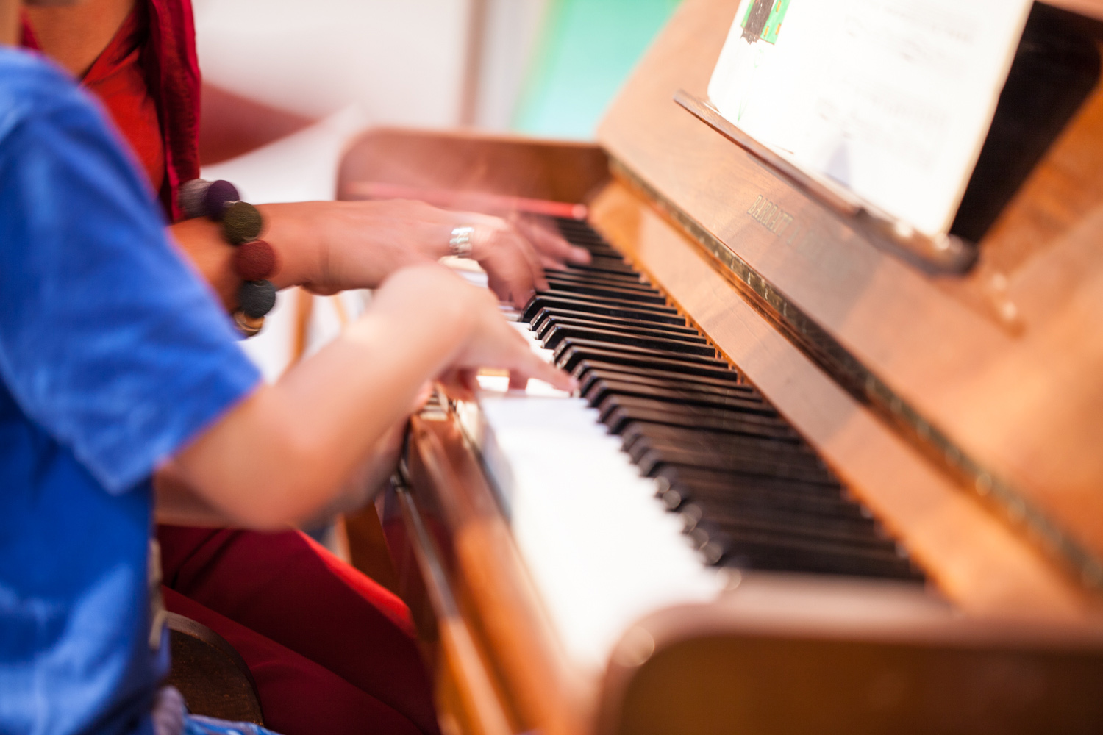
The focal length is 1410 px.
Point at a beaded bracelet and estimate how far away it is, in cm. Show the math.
Location: (244, 245)
Edges: (209, 181), (264, 324)
Span in the image = sqrt((264 - 209)^2 + (324 - 181)^2) = 153 px
Actual span: about 9.0 cm
Distance = focal length * actual span / span in the image = 1410 * 9.0 / 153 = 82.9 cm
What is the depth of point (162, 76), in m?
0.92
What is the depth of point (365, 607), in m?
0.91
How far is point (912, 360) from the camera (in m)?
0.70
